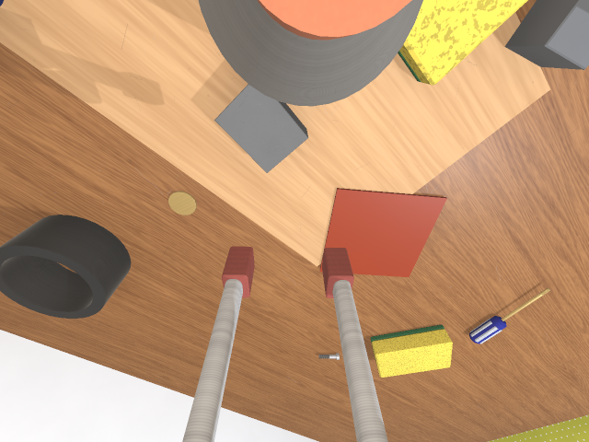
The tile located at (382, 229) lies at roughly 0.261 m from the camera.
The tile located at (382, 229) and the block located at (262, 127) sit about 0.157 m from each other.
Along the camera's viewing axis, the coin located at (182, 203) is 0.244 m out.
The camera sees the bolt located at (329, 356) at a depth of 0.391 m.
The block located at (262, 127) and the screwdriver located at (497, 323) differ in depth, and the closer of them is the block.
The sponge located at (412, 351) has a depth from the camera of 0.344 m.
